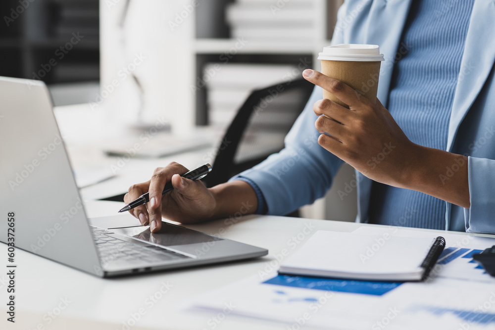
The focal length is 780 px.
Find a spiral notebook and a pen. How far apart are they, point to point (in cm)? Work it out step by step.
Spiral notebook: pixel (365, 257), depth ≈ 92.1 cm
Pen: pixel (169, 186), depth ≈ 111.1 cm
Offset in the image plane ≈ 26.2 cm
Depth offset = 111.1 - 92.1 = 19.0 cm
Total distance = sqrt(offset in the image plane^2 + depth offset^2) = sqrt(26.2^2 + 19.0^2) = 32.4 cm
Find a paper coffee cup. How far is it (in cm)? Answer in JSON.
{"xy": [353, 68], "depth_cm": 98.9}
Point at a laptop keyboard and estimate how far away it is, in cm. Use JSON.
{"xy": [129, 250], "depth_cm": 95.4}
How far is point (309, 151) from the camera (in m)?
1.414
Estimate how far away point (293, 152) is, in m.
1.401
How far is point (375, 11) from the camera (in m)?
1.431
